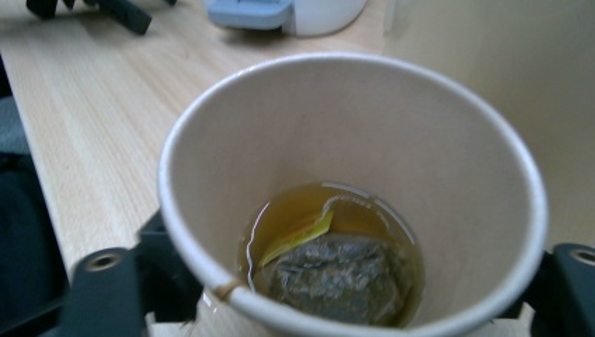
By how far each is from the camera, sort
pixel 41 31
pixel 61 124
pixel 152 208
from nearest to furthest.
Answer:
pixel 152 208 → pixel 61 124 → pixel 41 31

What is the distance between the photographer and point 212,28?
30.3 cm

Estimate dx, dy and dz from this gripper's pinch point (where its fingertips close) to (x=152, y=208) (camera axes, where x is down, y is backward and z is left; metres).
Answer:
(0.014, -0.041, 0.082)

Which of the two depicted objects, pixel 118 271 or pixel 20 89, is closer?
pixel 118 271

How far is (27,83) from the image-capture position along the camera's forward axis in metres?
0.238

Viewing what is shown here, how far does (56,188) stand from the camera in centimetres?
16.3

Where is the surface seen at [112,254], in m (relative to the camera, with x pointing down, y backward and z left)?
(0.018, -0.065, 0.039)

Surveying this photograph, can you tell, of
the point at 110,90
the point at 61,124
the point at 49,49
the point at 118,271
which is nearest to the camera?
the point at 118,271

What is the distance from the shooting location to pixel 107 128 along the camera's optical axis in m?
0.198

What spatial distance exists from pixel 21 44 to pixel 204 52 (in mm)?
179

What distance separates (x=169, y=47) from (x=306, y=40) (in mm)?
126

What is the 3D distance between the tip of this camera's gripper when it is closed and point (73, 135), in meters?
0.174

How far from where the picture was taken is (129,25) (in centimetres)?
28.4

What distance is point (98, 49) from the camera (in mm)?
277

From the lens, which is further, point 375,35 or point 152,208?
point 375,35

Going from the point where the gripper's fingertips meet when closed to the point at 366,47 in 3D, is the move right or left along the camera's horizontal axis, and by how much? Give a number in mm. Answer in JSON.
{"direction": "right", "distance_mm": 52}

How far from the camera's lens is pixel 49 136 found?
0.193 metres

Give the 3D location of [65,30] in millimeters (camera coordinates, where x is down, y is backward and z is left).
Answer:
(-141, -308, 236)

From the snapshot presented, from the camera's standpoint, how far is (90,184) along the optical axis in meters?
0.165

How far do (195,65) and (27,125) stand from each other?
0.122 m

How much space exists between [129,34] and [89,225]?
230 mm

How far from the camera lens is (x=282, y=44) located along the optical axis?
273 millimetres

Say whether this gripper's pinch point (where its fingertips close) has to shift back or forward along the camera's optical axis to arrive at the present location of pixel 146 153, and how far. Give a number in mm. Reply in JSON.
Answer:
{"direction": "forward", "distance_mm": 68}

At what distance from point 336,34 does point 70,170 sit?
235 millimetres

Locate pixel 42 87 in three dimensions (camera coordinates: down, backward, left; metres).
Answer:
(-0.062, -0.233, 0.196)

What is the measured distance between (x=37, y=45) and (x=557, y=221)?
405 millimetres

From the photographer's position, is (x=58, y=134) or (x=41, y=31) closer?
(x=58, y=134)
